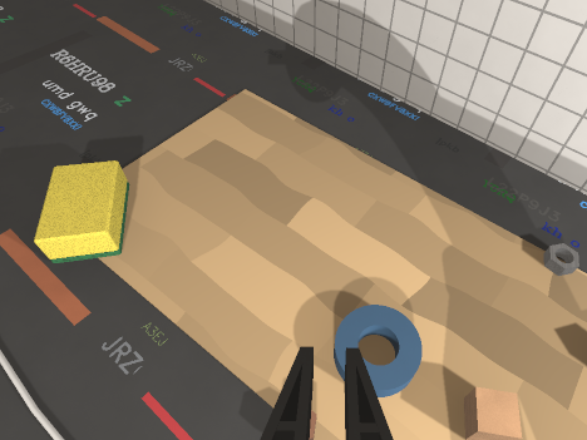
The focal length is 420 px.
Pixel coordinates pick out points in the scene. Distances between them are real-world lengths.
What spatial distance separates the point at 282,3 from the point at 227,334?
2.484ft

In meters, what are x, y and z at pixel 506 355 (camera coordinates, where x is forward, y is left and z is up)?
(0.329, -0.173, -0.110)

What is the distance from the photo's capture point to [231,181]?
45.4cm

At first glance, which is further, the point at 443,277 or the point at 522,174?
the point at 522,174

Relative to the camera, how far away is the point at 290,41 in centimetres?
93.6

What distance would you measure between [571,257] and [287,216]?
27.1 centimetres

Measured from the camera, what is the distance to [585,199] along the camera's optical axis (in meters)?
0.429

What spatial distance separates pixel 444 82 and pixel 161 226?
1.808 ft

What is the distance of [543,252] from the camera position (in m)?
0.387

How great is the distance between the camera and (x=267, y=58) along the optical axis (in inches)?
23.59

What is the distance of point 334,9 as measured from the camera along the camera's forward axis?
2.614ft

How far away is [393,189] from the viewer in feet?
1.447

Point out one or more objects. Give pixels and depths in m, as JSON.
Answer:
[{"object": "nut", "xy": [563, 255], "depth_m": 0.379}, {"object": "cube", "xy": [492, 416], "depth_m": 0.276}, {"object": "sponge", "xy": [83, 212], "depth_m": 0.388}]

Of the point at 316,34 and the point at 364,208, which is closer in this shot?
the point at 364,208

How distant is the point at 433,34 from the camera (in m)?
0.682

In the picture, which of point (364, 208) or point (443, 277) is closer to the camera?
point (443, 277)

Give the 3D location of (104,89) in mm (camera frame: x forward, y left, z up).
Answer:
(558, 234, 163)

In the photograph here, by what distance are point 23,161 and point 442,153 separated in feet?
1.501
